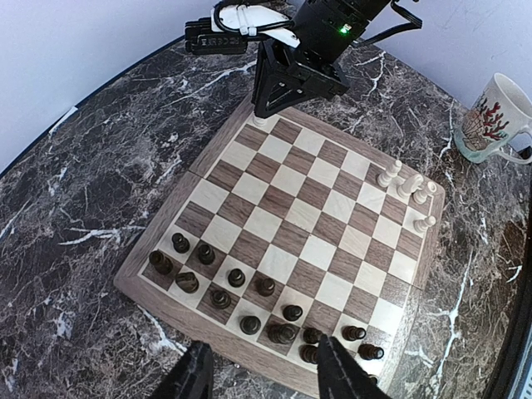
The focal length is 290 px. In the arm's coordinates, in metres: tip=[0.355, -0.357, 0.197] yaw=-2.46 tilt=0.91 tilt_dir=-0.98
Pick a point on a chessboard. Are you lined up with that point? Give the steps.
Chessboard: pixel (281, 199)
Where the gripper would land, going straight down: (244, 345)
Error right in the picture: about 0.038 m
Error up in the picture: about 0.145 m
Picture right, in the arm's axes = (cos(yaw), sin(yaw)) = (cos(-2.46), sin(-2.46)) = (-0.777, -0.630)
Picture up, in the arm's axes = (-sin(yaw), cos(yaw)) = (0.630, -0.777)
Move = error right * picture right + error up * picture up = 0.038 * (-0.777, -0.630) + 0.145 * (0.630, -0.777) = (0.062, -0.137) m
Goal = tip + move = (0.355, -0.357) + (0.062, -0.137) = (0.417, -0.494) m
Distance to move = sqrt(0.062^2 + (-0.137)^2) = 0.150 m
Lined up (within 0.02 m)? 0.150 >= 0.02, so no
